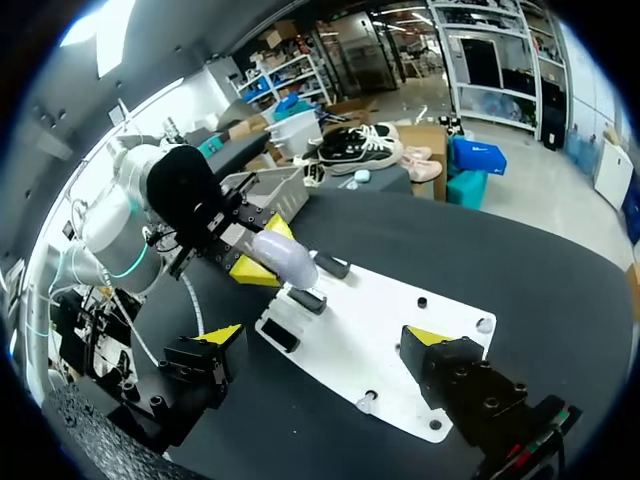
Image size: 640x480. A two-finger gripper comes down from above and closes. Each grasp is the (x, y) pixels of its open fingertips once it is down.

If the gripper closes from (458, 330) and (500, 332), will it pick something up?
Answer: Yes

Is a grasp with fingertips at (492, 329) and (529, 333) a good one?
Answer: No

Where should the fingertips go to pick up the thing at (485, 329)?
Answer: [[459, 325], [501, 334]]

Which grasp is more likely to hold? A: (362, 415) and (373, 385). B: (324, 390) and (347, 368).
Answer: A

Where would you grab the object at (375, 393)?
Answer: [[352, 397], [385, 404]]

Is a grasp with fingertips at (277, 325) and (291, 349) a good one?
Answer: No

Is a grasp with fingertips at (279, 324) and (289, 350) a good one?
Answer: No

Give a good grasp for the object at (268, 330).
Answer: [[274, 349], [293, 324]]

